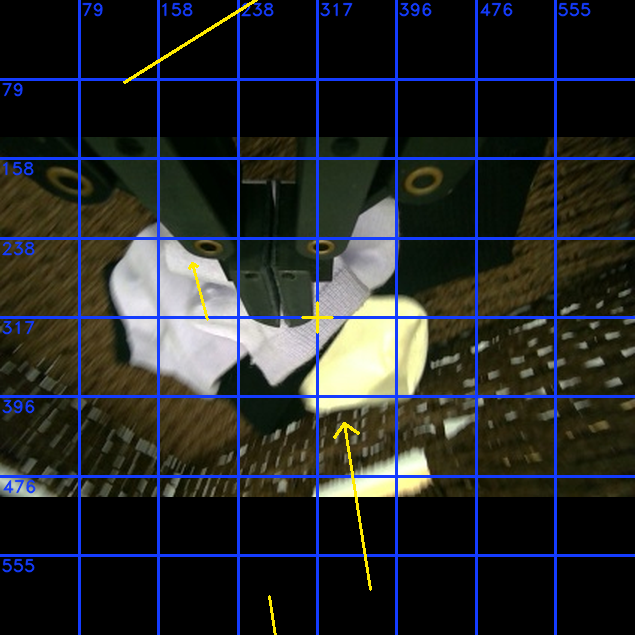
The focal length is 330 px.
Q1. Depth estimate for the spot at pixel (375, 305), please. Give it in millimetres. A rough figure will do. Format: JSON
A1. {"answer_mm": 185}

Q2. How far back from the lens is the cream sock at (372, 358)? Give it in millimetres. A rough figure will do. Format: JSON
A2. {"answer_mm": 203}

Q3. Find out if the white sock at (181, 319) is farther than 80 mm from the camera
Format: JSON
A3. {"answer": true}

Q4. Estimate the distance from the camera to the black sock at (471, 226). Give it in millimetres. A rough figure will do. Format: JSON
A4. {"answer_mm": 161}

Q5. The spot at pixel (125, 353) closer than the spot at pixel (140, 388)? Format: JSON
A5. {"answer": true}

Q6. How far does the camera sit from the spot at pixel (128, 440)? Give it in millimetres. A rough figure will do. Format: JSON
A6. {"answer_mm": 269}

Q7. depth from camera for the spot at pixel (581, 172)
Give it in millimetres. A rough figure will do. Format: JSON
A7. {"answer_mm": 152}

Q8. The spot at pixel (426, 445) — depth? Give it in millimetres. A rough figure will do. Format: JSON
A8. {"answer_mm": 172}

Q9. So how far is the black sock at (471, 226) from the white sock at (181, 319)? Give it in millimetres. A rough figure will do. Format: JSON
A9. {"answer_mm": 152}

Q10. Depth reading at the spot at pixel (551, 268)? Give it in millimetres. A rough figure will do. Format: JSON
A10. {"answer_mm": 177}

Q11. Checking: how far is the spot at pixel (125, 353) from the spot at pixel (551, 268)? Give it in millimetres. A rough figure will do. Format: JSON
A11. {"answer_mm": 259}

